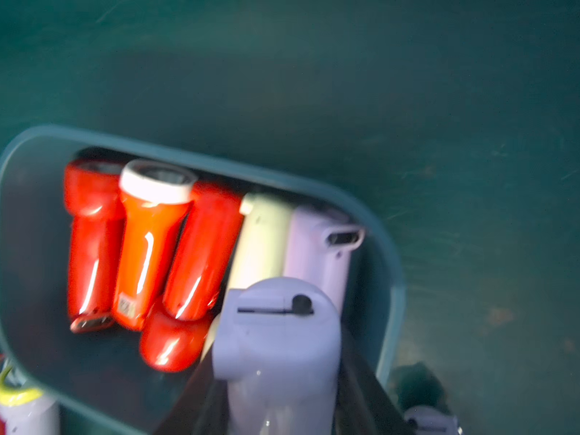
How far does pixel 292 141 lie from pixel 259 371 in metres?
0.139

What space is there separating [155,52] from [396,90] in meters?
0.178

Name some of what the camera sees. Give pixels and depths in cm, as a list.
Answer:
- lilac flashlight (277,331): 7.4 cm
- bin (28,210): 14.9 cm
- packed flashlights (147,245): 16.0 cm

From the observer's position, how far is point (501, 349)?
0.577 ft

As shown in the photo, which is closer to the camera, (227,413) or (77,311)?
(227,413)

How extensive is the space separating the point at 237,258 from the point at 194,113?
0.355ft

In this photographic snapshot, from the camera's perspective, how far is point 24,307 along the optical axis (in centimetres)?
15.7

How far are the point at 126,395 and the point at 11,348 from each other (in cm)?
8.2

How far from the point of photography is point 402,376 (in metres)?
0.188

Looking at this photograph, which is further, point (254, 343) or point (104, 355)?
point (104, 355)

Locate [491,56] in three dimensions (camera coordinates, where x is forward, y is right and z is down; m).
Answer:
(0.152, 0.120, -0.090)

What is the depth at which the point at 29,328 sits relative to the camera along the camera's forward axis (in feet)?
0.523

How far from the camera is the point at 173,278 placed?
16.1 cm

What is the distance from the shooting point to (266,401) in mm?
70

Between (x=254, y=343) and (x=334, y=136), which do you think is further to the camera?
(x=334, y=136)

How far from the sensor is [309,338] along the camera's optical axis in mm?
74

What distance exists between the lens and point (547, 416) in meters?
0.178

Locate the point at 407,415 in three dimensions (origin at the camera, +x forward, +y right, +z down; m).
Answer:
(0.183, 0.083, 0.130)
